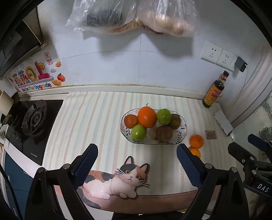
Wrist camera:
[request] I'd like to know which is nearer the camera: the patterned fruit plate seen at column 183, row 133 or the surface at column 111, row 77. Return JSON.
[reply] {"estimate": "patterned fruit plate seen at column 183, row 133"}
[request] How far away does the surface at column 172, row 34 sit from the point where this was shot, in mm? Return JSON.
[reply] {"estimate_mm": 211}
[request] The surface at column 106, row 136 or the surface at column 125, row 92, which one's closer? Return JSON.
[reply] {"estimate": "surface at column 106, row 136"}
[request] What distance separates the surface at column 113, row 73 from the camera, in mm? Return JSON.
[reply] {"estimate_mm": 458}
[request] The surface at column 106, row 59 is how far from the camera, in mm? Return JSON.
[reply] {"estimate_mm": 389}
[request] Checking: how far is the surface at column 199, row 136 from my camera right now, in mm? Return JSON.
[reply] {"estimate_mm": 371}
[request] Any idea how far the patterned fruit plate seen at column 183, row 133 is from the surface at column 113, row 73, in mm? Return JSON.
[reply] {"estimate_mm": 414}
